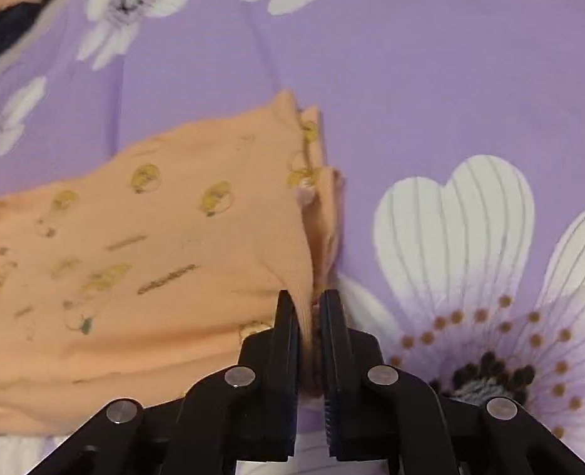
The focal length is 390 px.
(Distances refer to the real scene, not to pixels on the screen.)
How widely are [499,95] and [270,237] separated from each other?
17.5 cm

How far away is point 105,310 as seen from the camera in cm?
20.9

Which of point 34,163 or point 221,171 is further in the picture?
point 34,163

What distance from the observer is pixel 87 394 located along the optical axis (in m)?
0.181

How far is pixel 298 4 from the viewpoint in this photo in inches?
13.87

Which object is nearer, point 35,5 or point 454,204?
point 454,204

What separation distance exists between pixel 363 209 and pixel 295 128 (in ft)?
0.248

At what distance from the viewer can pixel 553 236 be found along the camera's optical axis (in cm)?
16.4

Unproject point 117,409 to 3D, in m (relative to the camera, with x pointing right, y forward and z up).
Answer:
(-0.037, 0.070, -0.037)

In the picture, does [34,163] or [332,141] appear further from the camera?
[34,163]

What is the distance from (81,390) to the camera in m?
0.184

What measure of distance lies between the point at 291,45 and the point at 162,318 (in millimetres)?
255

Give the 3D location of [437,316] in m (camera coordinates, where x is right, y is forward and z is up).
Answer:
(0.067, 0.170, -0.038)

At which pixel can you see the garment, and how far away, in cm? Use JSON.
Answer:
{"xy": [136, 267], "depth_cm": 22.4}

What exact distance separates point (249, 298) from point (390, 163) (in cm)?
11.3

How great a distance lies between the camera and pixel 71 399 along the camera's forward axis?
180 mm

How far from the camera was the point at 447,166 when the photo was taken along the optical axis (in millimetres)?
206

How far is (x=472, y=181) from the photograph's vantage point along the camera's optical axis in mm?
196
